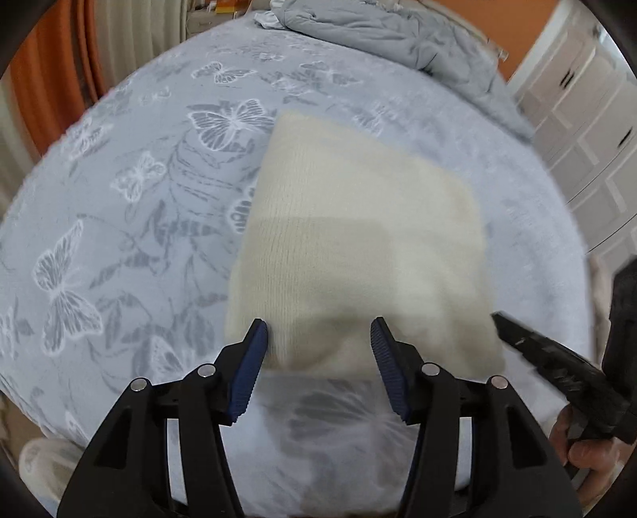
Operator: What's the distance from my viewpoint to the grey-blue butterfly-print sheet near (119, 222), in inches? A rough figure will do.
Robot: roughly 7in
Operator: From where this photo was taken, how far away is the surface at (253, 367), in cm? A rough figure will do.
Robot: roughly 10cm
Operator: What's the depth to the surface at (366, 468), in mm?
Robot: roughly 151mm
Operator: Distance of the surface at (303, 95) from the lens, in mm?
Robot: roughly 358mm
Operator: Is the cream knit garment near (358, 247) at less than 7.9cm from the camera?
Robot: no
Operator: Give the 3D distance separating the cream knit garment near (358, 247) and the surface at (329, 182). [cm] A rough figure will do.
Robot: roughly 6cm
